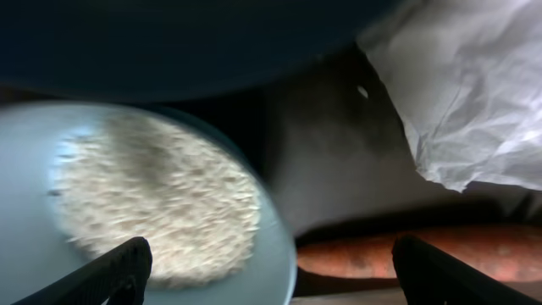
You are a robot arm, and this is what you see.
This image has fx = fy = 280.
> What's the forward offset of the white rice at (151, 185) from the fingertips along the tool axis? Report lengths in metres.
Approx. 0.03 m.
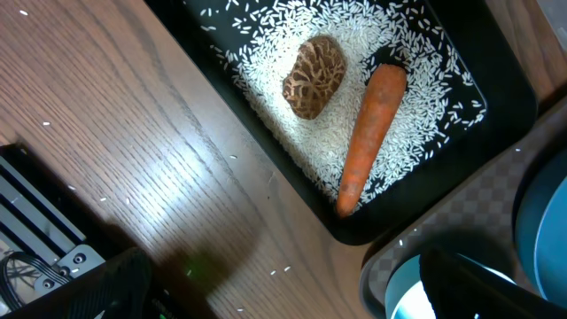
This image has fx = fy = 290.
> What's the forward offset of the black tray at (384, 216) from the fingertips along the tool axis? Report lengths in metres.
Approx. 0.13 m.
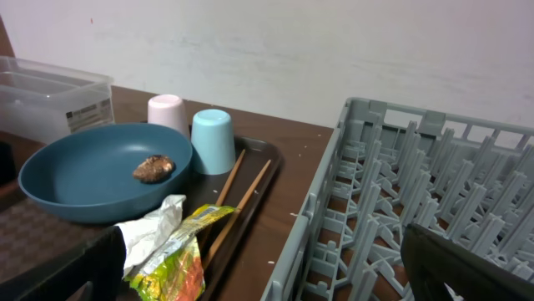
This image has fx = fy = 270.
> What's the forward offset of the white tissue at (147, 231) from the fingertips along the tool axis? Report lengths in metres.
Approx. 0.14 m.
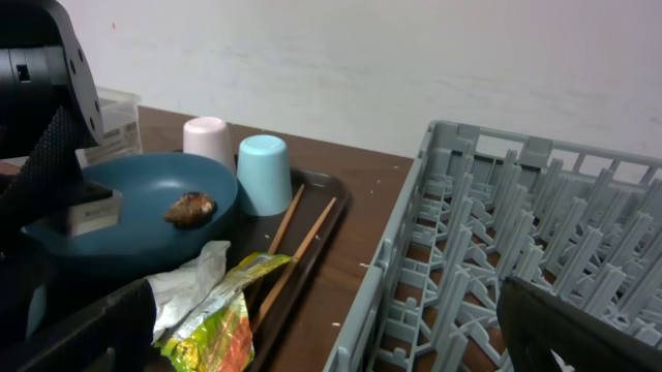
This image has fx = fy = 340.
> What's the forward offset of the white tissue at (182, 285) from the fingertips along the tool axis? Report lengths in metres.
Approx. 0.14 m.
